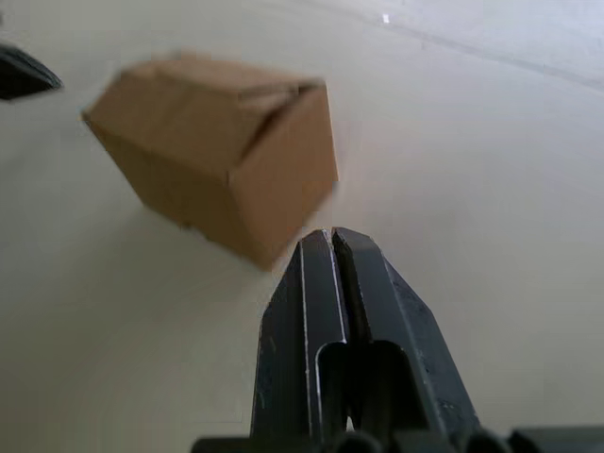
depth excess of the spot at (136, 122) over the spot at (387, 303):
10.7 cm.
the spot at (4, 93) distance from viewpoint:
21.8 cm.
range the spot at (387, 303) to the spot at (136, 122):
15.5 cm.
